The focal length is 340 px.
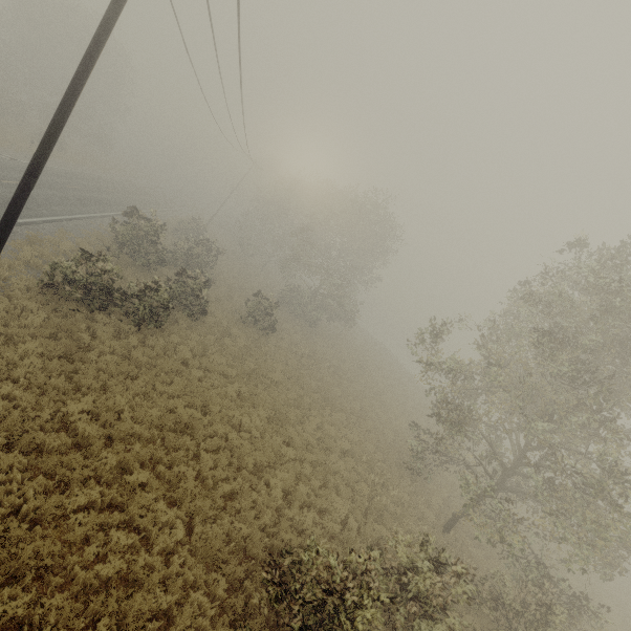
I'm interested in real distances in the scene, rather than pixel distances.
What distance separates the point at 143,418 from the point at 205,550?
14.6 ft

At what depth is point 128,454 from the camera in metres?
8.78

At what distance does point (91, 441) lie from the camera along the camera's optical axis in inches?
349

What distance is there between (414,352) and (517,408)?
18.8 feet

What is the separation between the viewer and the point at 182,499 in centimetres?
915

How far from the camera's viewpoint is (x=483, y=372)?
15.5 metres

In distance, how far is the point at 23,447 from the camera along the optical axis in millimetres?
7695

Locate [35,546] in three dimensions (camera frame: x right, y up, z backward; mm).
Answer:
(-5219, -4296, -6191)

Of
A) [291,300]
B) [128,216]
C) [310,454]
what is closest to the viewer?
[310,454]

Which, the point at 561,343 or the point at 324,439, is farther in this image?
the point at 324,439

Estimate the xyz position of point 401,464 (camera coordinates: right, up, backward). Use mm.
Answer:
(4816, -8339, -19001)

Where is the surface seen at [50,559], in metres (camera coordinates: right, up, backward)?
(-5.20, -4.79, -6.55)

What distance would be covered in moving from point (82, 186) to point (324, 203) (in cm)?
2257

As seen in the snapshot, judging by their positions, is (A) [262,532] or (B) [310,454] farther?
(B) [310,454]

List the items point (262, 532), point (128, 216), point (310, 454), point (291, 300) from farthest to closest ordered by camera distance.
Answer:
point (291, 300) → point (128, 216) → point (310, 454) → point (262, 532)

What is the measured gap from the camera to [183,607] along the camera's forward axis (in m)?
7.22

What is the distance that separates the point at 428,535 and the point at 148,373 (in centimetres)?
1055

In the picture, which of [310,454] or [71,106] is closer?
[71,106]

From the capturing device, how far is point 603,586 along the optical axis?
21.1 m

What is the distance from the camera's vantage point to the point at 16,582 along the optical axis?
5973 mm

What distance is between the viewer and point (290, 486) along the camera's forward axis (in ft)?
38.6
